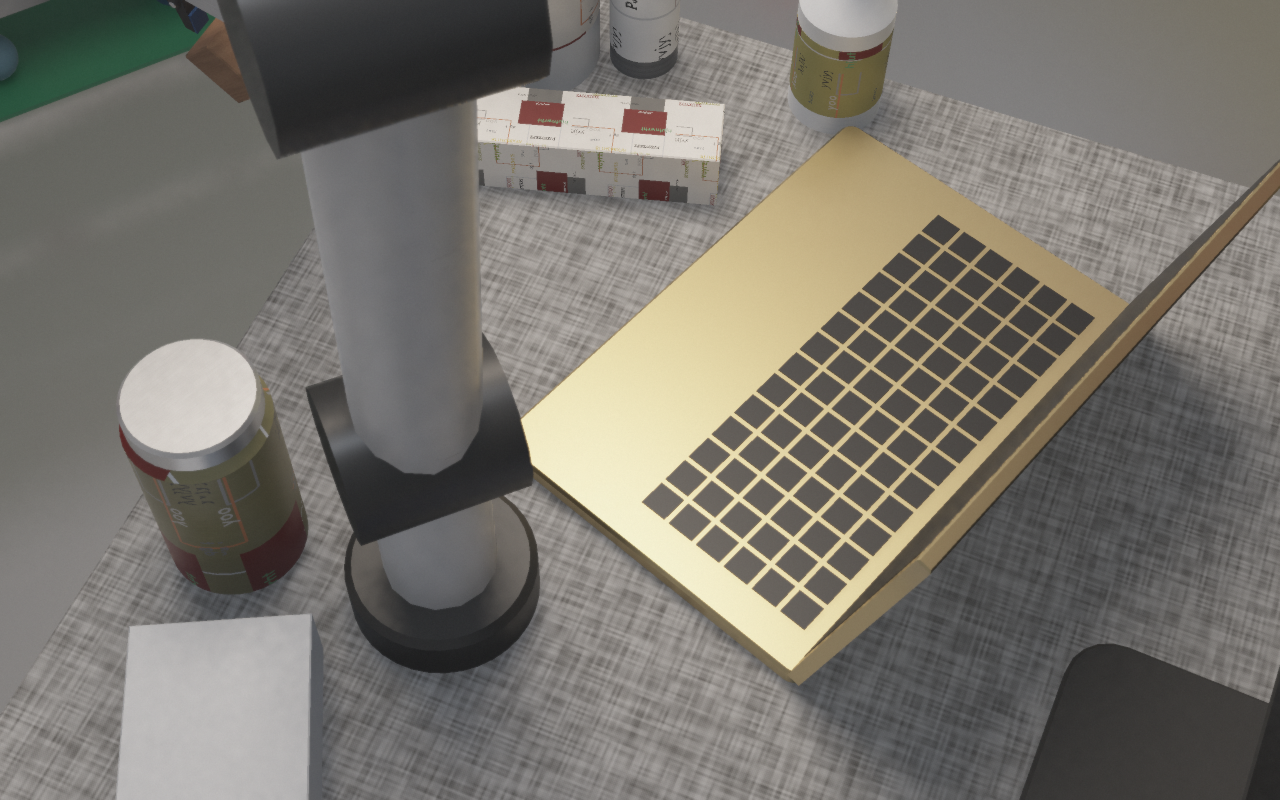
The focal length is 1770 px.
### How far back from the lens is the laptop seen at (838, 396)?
approx. 97.8 centimetres

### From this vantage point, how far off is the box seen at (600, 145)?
approx. 103.5 centimetres

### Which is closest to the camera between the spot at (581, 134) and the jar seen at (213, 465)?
the jar seen at (213, 465)

